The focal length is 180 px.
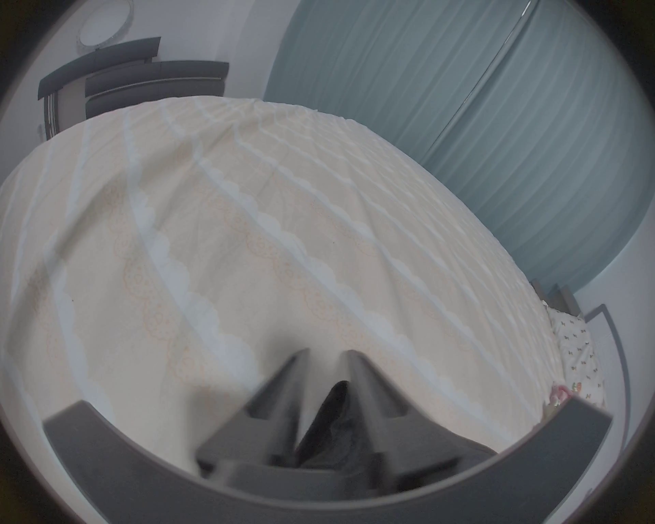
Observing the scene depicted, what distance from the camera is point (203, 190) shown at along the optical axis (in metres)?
0.12

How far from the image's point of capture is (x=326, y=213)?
0.560 ft

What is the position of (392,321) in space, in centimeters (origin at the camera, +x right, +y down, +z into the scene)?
(5.0, 4.5, 12.6)

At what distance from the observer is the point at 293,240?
13.3 cm

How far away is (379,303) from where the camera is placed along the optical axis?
0.431 ft

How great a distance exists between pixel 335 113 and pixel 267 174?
1.47 m

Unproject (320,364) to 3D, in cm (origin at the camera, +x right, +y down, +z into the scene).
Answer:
(-0.3, 5.6, 8.9)

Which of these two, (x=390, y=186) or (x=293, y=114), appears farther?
(x=293, y=114)

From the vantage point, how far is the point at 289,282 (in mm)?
111

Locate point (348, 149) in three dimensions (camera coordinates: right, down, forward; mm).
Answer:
(48, -252, 356)

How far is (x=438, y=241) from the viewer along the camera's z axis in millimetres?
254

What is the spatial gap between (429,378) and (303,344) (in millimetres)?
101

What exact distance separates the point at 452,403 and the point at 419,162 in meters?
1.31

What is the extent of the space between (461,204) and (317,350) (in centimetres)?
89.3

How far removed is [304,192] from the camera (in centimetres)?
17.8

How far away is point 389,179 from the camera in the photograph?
33.8 cm

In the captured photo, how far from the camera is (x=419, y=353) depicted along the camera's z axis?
0.12 meters

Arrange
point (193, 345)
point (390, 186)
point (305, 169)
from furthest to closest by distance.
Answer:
point (390, 186)
point (305, 169)
point (193, 345)

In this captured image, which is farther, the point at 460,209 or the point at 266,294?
the point at 460,209

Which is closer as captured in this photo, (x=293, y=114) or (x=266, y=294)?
(x=266, y=294)

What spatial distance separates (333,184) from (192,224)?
167 mm

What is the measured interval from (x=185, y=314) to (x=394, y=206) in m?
0.28

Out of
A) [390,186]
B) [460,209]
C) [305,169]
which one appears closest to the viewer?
[305,169]
